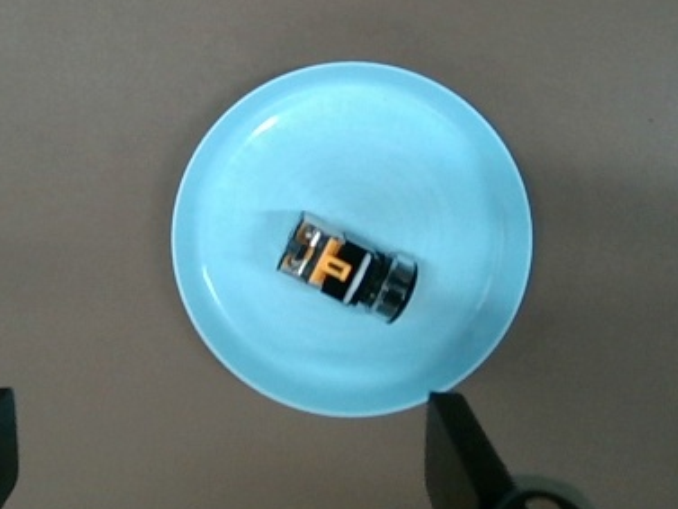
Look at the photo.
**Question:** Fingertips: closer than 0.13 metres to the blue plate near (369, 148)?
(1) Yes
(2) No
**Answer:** (2)

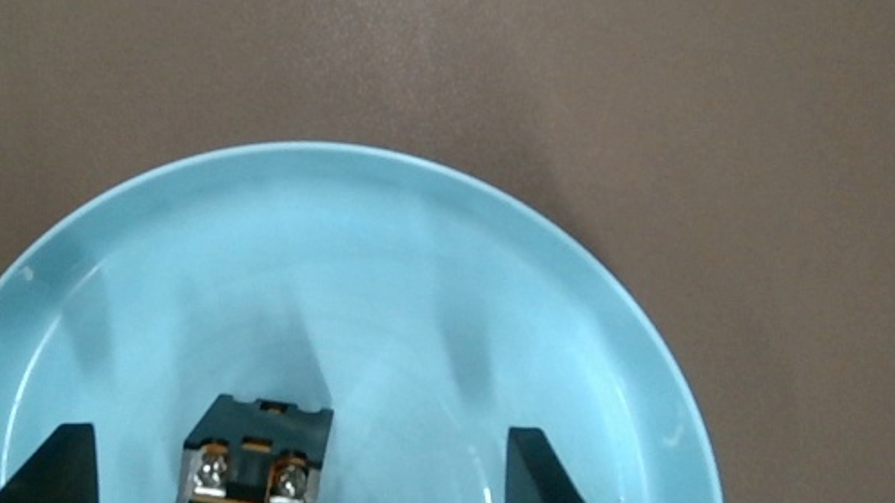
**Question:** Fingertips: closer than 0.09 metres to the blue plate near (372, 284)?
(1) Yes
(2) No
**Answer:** (1)

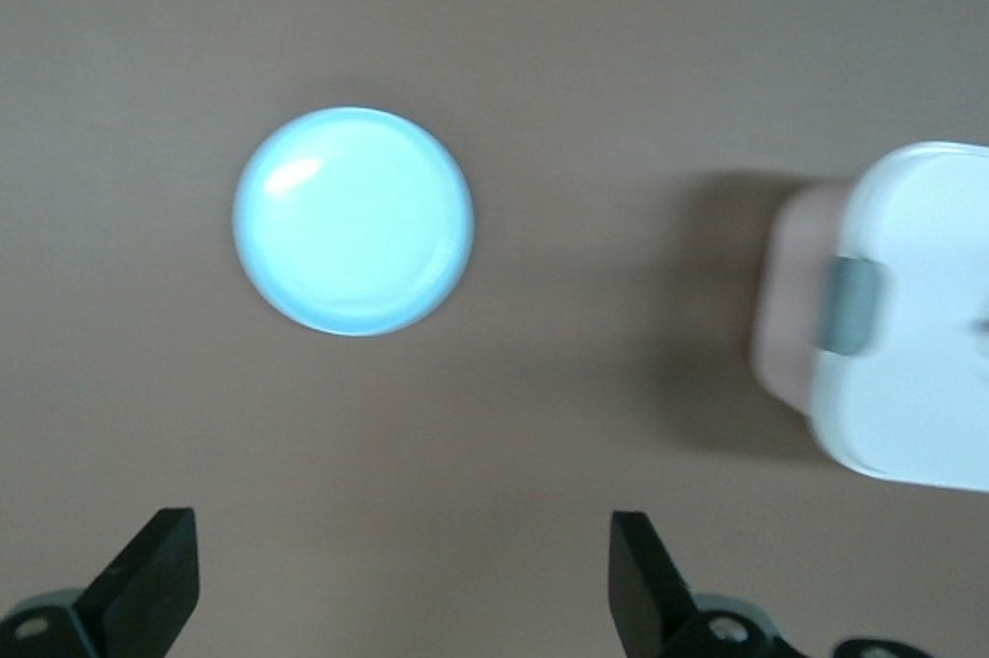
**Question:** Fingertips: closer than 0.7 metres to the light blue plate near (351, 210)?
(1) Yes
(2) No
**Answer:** (1)

